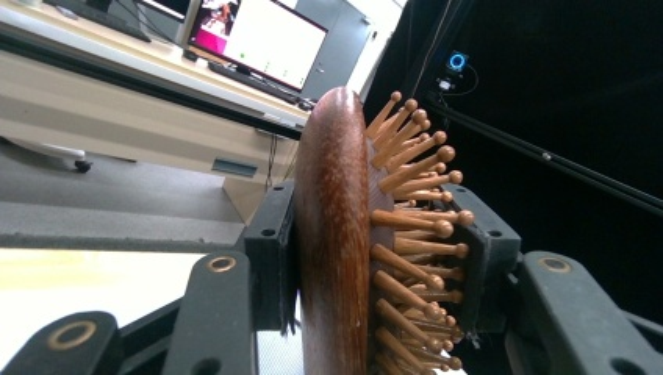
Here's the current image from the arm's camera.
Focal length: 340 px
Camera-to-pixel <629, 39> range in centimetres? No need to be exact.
101cm
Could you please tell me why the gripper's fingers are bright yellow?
The gripper's fingers are not bright yellow; they are dark grey or black.
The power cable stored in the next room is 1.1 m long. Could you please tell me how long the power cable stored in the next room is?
1.1 m long
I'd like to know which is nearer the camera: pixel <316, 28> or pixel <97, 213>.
Pixel <97, 213>
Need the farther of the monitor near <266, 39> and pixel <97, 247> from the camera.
The monitor near <266, 39>
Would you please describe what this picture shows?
A dark gripper holds a brown wooden brush with round-tipped pins, with a desk, a lit monitor and a black curtain-like backdrop behind it.
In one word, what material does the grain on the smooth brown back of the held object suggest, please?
Wood
